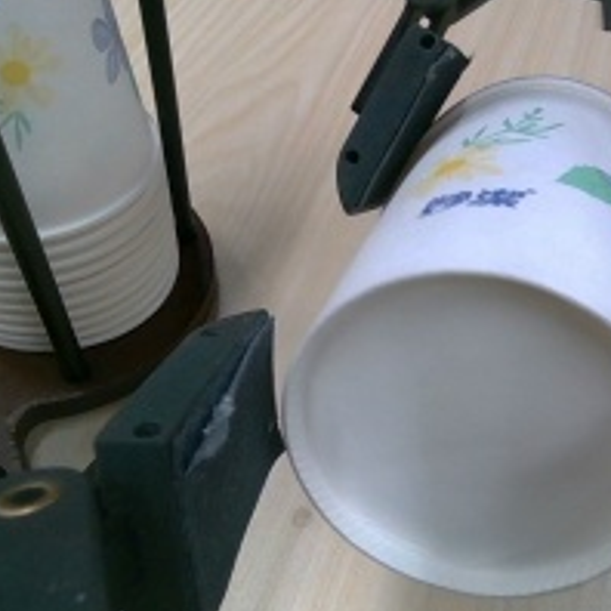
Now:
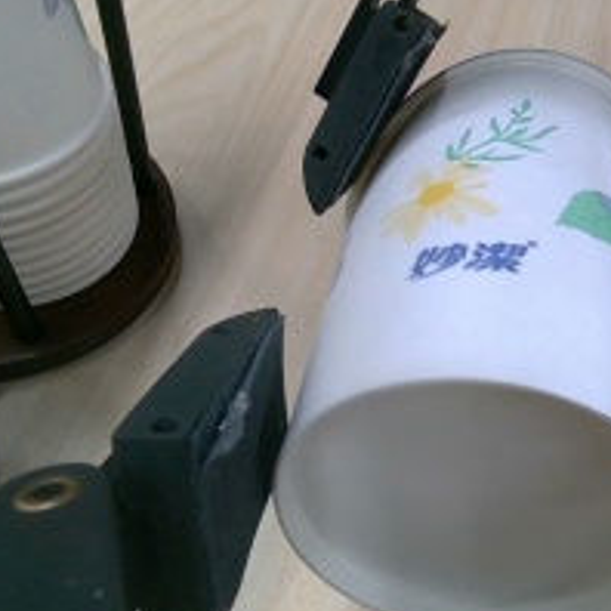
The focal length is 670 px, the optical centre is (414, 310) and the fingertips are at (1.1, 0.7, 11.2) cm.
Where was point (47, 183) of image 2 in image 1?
[101, 233]
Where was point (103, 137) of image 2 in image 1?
[151, 190]
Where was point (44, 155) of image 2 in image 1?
[100, 208]
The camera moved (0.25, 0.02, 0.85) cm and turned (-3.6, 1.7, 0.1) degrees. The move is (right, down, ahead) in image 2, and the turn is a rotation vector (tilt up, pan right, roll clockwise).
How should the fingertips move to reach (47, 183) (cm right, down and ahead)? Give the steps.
Match in image 1: (101, 233)
Lens distortion: small
Without the rotation = (101, 233) rotated by (3.6, -1.7, -0.1) degrees = (73, 189)
Parallax in x = 73 - 47 = 26 px
Pixels from centre = 73 - 414 = -341 px
Depth = (focal length * move right - pixels from centre * move ahead) / parallax = (670 * 0.25 - (-341) * 0.85) / 26 = (167.5 - (-289.85)) / 26 = 457.35 / 26 = 17.6 cm
Right of the camera = (x - centre x) * depth / focal length = (47 - 414) * 17.6 / 670 = -9.6 cm
Down from the camera = (y - centre y) * depth / focal length = (183 - 310) * 17.6 / 670 = -3.3 cm
Offset = (right, down, depth) - fingertips = (-9.6, -3.3, 17.6) - (1.1, 0.7, 11.2) = (-10.7, -4.0, 6.4) cm
If I closed now, would that point be between the fingertips? no
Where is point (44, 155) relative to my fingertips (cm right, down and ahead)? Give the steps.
Match in image 1: (100, 208)
Lens distortion: small
Without the rotation = (100, 208) rotated by (3.6, -1.7, -0.1) degrees = (71, 163)
Parallax in x = 71 - 44 = 27 px
Pixels from centre = 71 - 414 = -343 px
Depth = (focal length * move right - pixels from centre * move ahead) / parallax = (670 * 0.25 - (-343) * 0.85) / 27 = (167.5 - (-291.55)) / 27 = 459.05 / 27 = 17.0 cm
Right of the camera = (x - centre x) * depth / focal length = (44 - 414) * 17.0 / 670 = -9.4 cm
Down from the camera = (y - centre y) * depth / focal length = (155 - 310) * 17.0 / 670 = -3.9 cm
Offset = (right, down, depth) - fingertips = (-9.4, -3.9, 17.0) - (1.1, 0.7, 11.2) = (-10.5, -4.6, 5.8) cm
If I closed now, would that point be between the fingertips? no
